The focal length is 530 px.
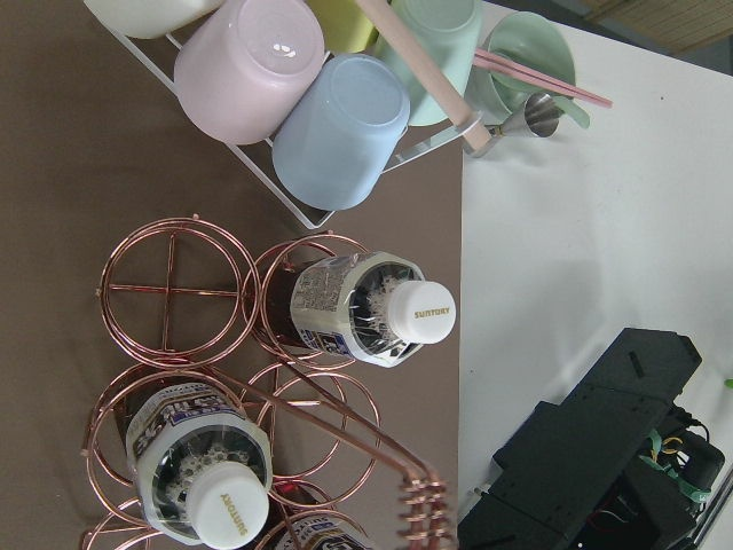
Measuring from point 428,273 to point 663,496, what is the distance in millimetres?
328

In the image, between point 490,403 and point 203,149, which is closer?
point 203,149

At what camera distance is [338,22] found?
353mm

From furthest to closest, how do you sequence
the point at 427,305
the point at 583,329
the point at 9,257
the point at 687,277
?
the point at 687,277 > the point at 583,329 > the point at 9,257 > the point at 427,305

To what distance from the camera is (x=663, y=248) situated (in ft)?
2.598

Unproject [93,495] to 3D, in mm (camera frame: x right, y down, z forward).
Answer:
(-197, 156, 382)

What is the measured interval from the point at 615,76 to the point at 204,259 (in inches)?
25.46

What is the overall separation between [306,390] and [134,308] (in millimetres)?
151

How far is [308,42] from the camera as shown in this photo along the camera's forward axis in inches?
11.23

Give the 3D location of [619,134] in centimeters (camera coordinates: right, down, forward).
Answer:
(35.7, -20.4, 75.5)

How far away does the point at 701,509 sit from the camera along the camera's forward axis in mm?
677

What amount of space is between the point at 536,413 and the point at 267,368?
1.300ft

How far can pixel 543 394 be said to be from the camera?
0.688 metres

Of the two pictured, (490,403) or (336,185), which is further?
(490,403)

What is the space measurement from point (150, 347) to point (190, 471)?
7.56 inches

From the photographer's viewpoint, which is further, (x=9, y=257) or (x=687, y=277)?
(x=687, y=277)

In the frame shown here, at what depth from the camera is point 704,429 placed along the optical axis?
0.735 metres

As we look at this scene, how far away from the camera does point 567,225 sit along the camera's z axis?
71.2 centimetres

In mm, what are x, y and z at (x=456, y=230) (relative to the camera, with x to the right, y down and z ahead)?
(86, -46, 515)

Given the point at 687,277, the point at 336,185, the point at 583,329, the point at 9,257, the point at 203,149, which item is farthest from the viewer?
the point at 687,277

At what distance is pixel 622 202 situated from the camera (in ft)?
2.483

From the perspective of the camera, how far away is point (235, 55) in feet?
0.895

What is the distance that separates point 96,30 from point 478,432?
0.557 meters
